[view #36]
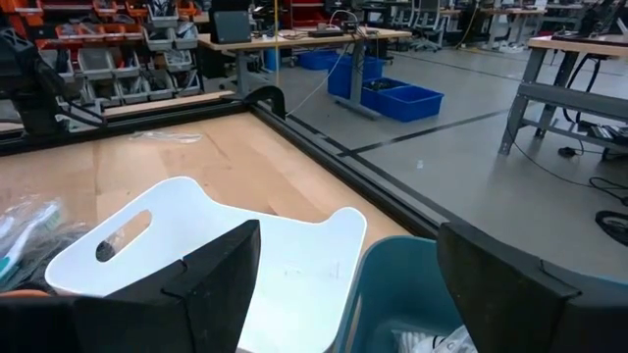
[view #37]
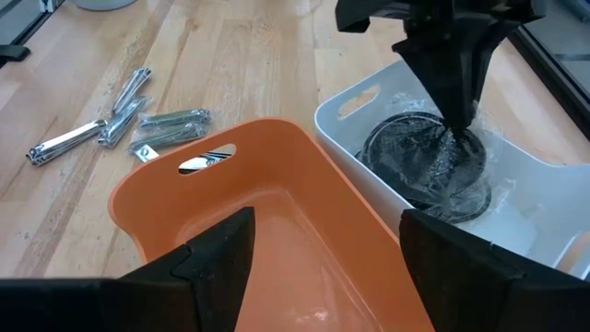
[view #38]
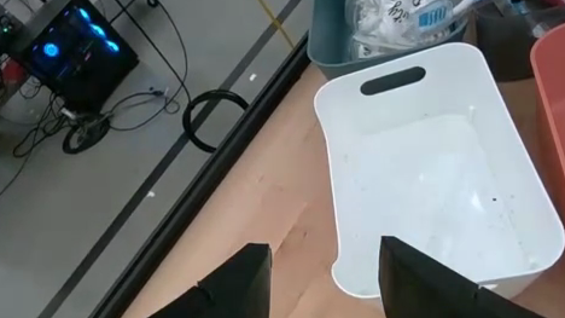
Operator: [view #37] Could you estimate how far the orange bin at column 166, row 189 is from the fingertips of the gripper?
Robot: Approx. 158 millimetres.
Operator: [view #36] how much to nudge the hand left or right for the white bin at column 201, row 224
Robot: 124 millimetres left.
